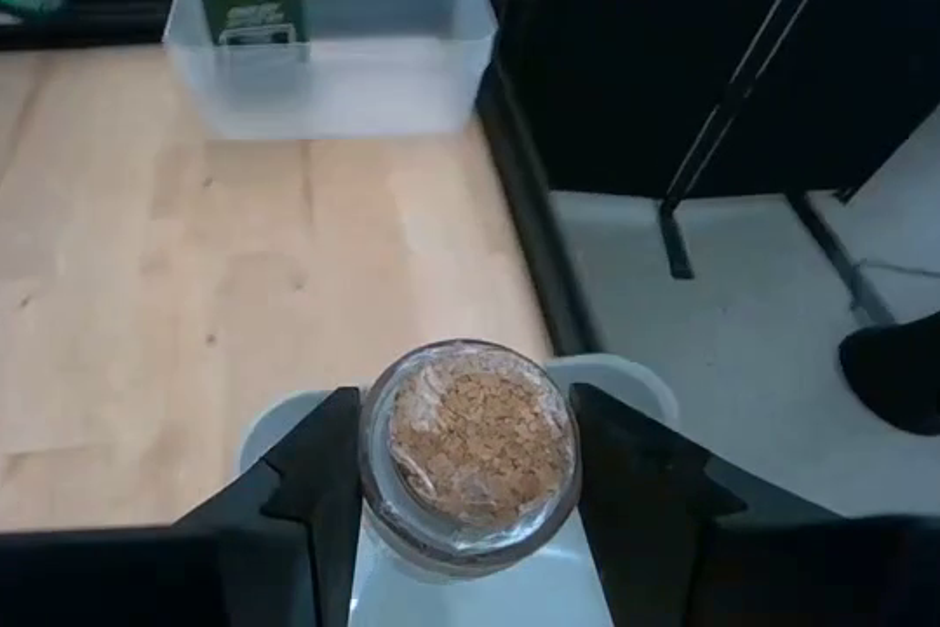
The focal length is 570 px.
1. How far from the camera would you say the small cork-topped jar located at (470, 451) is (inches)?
3.4in
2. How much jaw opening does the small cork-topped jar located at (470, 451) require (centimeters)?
3.4cm
